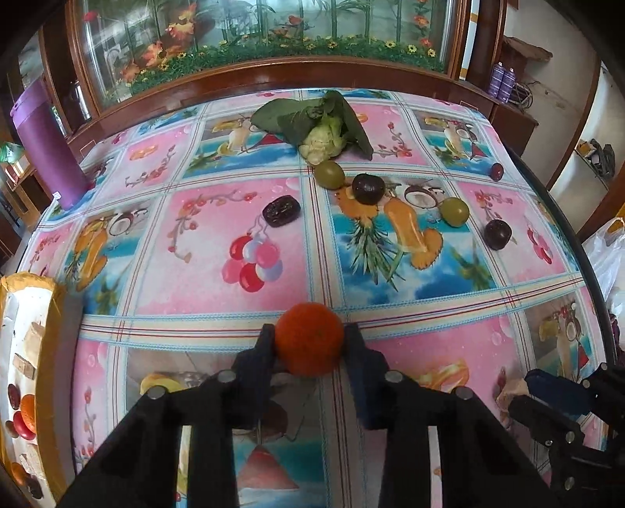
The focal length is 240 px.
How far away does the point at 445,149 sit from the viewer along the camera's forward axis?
245mm

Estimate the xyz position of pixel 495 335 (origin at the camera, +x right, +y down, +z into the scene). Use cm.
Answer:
(12.8, 4.5, 12.4)

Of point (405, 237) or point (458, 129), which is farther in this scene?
point (458, 129)

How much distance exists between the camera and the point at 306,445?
98 mm

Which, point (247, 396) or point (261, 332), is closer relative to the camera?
point (247, 396)

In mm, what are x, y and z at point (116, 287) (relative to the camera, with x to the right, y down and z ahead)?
(-153, 15, 146)

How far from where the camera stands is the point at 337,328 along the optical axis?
10.7cm

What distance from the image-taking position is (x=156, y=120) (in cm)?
28.4

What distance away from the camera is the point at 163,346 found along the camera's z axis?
0.124 m

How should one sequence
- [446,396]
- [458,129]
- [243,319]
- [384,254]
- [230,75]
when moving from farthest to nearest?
[230,75] > [458,129] > [384,254] > [243,319] > [446,396]

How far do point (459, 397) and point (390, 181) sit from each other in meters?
0.190

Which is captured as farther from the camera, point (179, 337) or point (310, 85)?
point (310, 85)

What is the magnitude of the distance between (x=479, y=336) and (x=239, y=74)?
1124mm

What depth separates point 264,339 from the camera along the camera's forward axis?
0.103 meters

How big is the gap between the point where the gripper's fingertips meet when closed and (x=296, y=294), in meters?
0.025

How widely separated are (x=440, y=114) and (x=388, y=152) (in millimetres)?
155

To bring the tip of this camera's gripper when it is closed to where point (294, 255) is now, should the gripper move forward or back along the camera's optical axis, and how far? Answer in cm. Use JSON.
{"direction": "forward", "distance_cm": 2.8}

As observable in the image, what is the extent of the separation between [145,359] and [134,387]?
2.2cm

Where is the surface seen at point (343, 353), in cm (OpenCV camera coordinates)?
(1.6, 4.0, 10.8)

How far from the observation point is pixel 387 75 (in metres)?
0.753

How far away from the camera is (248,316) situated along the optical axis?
0.446 ft

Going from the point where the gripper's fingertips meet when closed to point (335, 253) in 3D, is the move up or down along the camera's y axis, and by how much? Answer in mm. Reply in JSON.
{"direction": "up", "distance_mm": 45}

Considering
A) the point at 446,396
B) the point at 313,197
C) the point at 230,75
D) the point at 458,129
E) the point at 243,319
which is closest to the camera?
the point at 446,396

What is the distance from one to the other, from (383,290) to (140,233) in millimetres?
204

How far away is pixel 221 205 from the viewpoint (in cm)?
18.6

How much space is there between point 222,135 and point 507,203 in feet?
1.165

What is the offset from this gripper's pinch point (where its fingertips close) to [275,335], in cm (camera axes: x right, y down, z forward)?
(-1.5, -0.4, -2.2)
